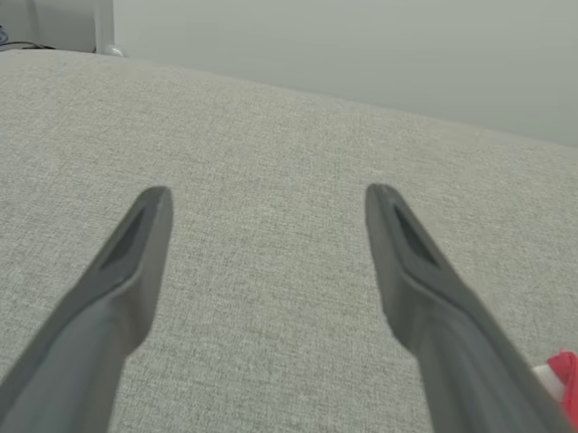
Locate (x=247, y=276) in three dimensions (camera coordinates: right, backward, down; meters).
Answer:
(-0.021, -0.254, 0.030)

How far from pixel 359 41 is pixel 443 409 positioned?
619 millimetres

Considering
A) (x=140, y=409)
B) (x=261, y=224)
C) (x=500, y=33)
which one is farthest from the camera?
(x=500, y=33)

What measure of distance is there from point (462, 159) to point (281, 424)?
0.841ft

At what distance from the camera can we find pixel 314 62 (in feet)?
2.166

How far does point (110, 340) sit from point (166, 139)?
0.276 metres

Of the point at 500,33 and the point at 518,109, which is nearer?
the point at 500,33

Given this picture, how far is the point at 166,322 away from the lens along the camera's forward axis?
22.7 centimetres

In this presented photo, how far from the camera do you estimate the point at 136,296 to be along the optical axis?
7.9 cm

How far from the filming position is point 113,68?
0.419 meters

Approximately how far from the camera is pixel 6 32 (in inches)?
47.34

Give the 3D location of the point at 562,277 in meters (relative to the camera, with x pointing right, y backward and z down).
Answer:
(0.155, -0.294, 0.034)

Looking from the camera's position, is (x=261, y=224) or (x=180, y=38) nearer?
(x=261, y=224)

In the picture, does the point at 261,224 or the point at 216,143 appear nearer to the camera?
the point at 261,224

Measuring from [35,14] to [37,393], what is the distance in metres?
1.583

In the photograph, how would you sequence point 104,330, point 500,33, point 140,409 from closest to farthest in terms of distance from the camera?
point 104,330
point 140,409
point 500,33

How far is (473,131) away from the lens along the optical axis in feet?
1.413

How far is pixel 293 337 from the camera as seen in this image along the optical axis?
9.21 inches

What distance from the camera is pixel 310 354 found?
0.230 meters

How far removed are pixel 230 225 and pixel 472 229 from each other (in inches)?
5.88

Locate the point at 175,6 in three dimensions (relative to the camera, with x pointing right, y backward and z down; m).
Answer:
(-0.156, -0.639, -0.290)

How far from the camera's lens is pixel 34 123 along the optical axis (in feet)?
1.078

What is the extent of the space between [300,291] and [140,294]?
0.177 meters
